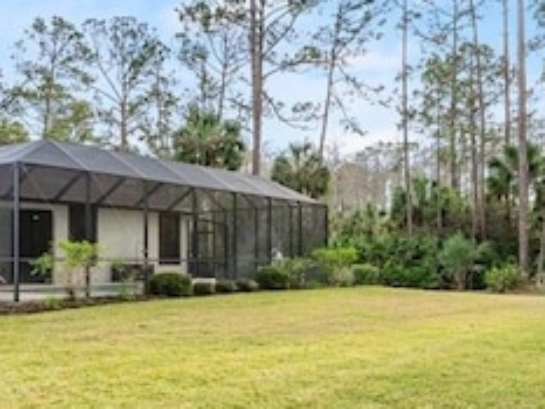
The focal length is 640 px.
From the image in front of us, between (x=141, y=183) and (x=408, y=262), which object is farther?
(x=408, y=262)

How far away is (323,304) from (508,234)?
12732 mm

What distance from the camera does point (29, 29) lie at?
82.2ft

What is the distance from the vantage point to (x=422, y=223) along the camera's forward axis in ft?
76.7

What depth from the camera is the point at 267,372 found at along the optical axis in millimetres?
4981

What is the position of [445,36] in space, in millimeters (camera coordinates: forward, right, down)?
(24412, 6564, -6329)

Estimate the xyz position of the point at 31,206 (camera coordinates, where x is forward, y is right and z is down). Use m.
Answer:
(15.59, -5.90, 0.08)

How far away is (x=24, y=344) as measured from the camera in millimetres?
6516

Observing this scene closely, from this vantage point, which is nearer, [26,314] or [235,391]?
[235,391]

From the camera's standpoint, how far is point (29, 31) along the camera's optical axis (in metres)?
25.1

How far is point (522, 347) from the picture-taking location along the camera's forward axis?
6.13 meters

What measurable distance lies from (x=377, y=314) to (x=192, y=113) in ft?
55.8

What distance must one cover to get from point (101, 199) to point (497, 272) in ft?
34.5

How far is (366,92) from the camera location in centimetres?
2488

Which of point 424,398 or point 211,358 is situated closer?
point 424,398

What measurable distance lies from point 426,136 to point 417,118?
4.69ft

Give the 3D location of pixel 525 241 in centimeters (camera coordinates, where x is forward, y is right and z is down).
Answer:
(1813, 723, 110)

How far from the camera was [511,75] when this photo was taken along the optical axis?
23.7 meters

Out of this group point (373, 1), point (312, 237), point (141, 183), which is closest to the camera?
point (141, 183)

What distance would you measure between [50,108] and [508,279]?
1894 cm

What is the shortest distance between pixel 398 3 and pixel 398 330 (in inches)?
752

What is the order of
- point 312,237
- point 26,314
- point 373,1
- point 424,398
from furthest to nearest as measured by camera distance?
point 373,1 → point 312,237 → point 26,314 → point 424,398

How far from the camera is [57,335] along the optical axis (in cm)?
719
